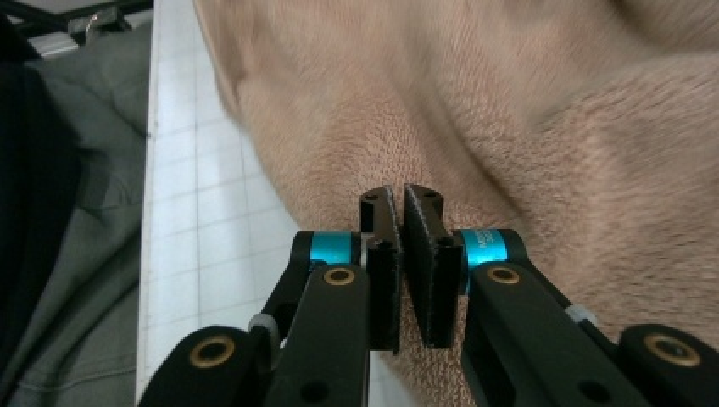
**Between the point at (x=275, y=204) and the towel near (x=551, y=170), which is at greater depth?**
point at (x=275, y=204)

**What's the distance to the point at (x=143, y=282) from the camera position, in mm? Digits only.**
159

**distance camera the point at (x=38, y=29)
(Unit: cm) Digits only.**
113.4

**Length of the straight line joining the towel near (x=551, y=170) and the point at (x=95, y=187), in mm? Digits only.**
327

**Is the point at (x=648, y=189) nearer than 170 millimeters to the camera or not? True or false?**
True.

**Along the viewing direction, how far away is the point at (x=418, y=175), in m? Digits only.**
0.124

